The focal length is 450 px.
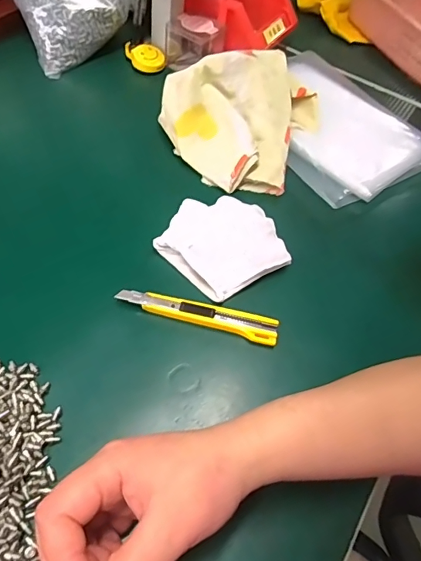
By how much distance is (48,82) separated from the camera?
0.57 m

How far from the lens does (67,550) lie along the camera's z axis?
205mm

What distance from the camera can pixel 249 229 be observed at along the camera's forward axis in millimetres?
416

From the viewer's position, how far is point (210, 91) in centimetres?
49.3

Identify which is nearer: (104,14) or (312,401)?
(312,401)

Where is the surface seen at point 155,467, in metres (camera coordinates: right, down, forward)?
(-0.028, 0.095, 0.226)

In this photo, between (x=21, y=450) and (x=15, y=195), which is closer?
(x=21, y=450)

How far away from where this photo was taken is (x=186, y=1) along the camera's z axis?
0.57 m

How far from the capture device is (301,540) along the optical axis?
28.4cm

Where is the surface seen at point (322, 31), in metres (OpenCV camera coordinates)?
(0.180, -0.399, 0.714)

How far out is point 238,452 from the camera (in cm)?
24.4

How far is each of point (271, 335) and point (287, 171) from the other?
0.20m

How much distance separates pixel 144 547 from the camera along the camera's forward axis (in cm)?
20.9

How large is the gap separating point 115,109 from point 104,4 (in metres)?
0.12

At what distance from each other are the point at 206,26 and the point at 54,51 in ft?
0.63

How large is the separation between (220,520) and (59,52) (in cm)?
55.4

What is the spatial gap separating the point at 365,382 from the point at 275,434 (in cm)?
7.5

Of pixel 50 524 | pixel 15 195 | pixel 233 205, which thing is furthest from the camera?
pixel 15 195

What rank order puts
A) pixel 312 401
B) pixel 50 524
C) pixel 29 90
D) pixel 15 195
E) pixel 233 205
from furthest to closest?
1. pixel 29 90
2. pixel 15 195
3. pixel 233 205
4. pixel 312 401
5. pixel 50 524

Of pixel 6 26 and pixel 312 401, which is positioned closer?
pixel 312 401

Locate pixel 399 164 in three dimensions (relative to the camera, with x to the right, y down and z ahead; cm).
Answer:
(21.3, -13.0, 50.2)

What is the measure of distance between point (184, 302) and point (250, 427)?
0.14 m

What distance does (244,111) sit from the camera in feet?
1.63
